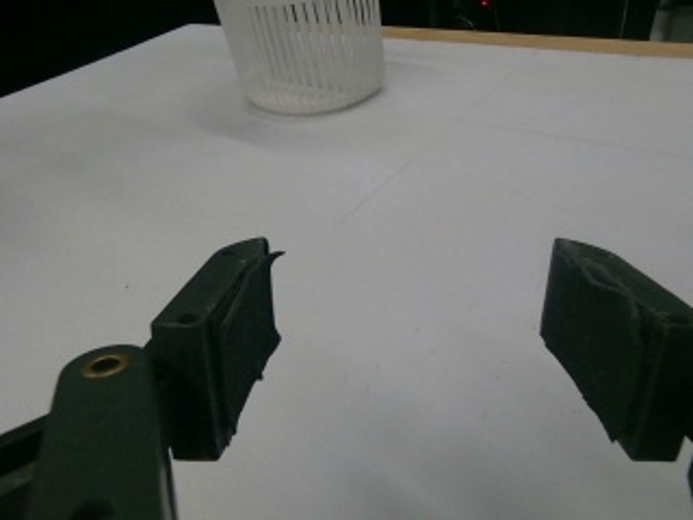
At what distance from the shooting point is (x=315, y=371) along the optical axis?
0.182 meters

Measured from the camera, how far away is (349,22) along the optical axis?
327 millimetres

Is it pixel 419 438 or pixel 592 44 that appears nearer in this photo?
pixel 419 438

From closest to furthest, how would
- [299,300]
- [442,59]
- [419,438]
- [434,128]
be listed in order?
[419,438]
[299,300]
[434,128]
[442,59]

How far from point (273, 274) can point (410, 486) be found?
120 millimetres

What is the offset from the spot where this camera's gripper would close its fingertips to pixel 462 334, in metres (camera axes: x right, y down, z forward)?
(0.031, 0.023, 0.072)

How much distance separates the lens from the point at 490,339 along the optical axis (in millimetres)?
179

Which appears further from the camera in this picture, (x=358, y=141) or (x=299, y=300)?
(x=358, y=141)

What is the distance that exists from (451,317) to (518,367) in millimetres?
34

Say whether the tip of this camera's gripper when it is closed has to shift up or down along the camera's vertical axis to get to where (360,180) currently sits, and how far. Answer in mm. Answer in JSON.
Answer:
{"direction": "up", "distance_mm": 53}

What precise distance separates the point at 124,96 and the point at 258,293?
1.520 feet

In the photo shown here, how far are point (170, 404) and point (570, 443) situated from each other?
12.6 centimetres

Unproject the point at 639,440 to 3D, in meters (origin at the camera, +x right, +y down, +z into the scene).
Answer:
(0.047, 0.029, 0.072)

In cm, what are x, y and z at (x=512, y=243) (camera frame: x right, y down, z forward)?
(7.8, -0.8, 21.7)

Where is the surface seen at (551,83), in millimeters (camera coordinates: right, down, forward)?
(152, -131, 340)

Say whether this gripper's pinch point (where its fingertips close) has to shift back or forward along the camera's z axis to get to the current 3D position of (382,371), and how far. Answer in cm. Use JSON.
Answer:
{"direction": "forward", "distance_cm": 6.5}

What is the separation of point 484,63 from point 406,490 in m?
0.355

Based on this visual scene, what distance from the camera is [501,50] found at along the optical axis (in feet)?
1.338

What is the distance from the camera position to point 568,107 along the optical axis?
307 millimetres

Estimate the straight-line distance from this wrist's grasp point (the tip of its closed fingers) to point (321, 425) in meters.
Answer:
0.077

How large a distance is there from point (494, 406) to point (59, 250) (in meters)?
0.252

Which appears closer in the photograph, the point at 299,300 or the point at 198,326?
the point at 198,326

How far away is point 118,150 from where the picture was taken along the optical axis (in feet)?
1.226

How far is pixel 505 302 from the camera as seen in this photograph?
192 mm

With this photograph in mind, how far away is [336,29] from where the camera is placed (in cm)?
32.7

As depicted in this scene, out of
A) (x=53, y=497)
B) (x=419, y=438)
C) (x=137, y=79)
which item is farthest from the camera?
(x=137, y=79)

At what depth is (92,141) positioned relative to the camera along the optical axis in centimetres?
39.6
